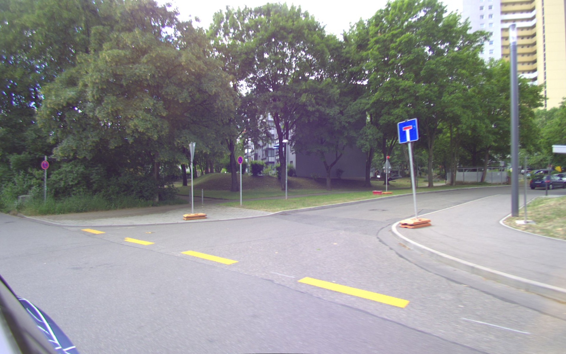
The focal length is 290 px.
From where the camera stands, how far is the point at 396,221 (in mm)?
10086

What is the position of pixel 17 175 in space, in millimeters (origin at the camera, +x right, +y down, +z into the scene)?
(-14721, -5, 16575)

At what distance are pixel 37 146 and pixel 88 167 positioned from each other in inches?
115

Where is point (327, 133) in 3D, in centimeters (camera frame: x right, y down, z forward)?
(502, -425, 3036)

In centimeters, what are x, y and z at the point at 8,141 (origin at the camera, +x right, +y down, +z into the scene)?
(-1584, -199, 1725)

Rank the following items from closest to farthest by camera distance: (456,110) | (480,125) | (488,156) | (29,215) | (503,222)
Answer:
(503,222) < (29,215) < (456,110) < (480,125) < (488,156)

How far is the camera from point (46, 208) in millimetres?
14449

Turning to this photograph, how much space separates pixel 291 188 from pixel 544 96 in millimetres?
30332

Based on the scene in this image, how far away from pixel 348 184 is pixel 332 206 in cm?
2781

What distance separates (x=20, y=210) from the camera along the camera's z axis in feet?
46.4

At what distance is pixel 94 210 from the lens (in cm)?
1569

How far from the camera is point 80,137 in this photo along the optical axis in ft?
50.0

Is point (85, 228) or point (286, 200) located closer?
point (85, 228)

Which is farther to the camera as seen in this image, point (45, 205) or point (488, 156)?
point (488, 156)

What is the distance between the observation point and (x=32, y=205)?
46.8 feet

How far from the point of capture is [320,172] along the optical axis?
44637 millimetres

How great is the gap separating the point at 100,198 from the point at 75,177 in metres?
2.31

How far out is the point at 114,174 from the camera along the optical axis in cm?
1947

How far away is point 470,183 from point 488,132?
8646 millimetres

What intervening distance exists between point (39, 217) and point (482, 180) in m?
44.5

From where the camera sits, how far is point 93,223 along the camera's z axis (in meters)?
10.8

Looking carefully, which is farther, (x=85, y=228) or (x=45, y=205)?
(x=45, y=205)

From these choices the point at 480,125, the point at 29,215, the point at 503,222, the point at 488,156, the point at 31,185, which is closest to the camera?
the point at 503,222
